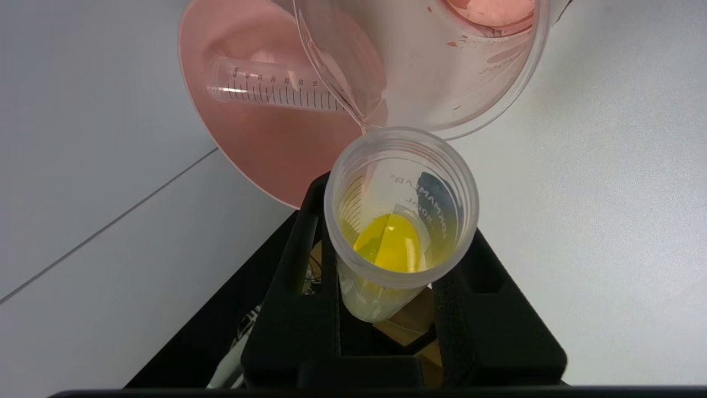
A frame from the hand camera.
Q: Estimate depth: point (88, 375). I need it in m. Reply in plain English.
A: Point (88, 375) is at a depth of 0.463 meters.
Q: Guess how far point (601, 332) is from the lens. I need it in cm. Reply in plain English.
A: Looking through the camera, point (601, 332) is about 28.6 centimeters away.
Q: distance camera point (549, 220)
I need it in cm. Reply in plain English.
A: Looking through the camera, point (549, 220) is about 24.8 centimeters away.
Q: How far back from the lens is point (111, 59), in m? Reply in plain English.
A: In this image, the depth of point (111, 59) is roughly 0.261 meters.
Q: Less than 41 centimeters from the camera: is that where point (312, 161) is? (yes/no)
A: Yes.
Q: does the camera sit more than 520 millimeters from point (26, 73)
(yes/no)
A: No.
